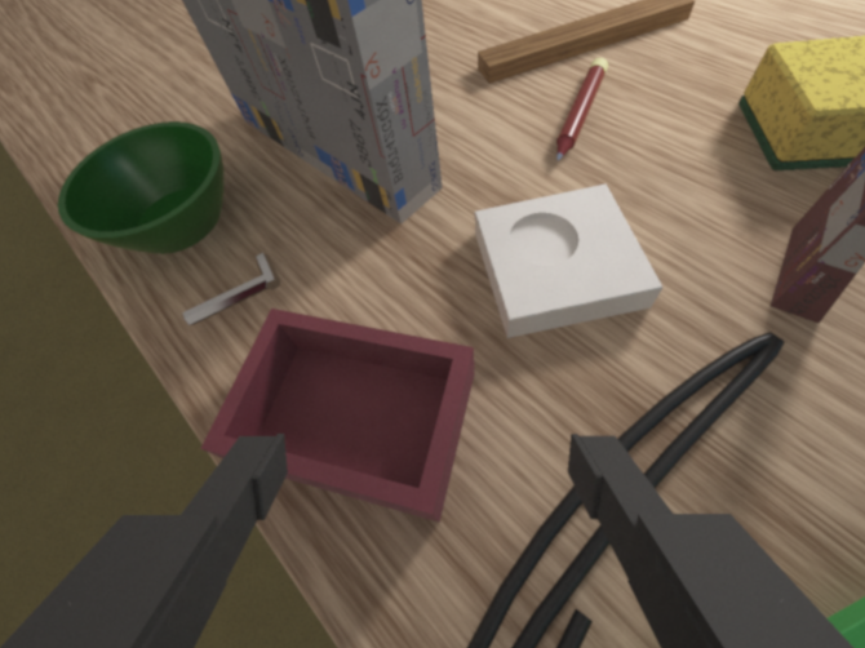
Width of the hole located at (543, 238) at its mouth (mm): 33 millimetres
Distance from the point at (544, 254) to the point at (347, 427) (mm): 123 millimetres
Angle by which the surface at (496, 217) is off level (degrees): 0°
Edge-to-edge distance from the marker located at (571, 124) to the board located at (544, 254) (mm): 36 millimetres
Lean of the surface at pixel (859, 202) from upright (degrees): 0°
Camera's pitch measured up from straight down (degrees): 30°
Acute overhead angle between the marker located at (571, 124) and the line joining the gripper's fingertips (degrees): 65°
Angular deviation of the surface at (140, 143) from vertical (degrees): 19°
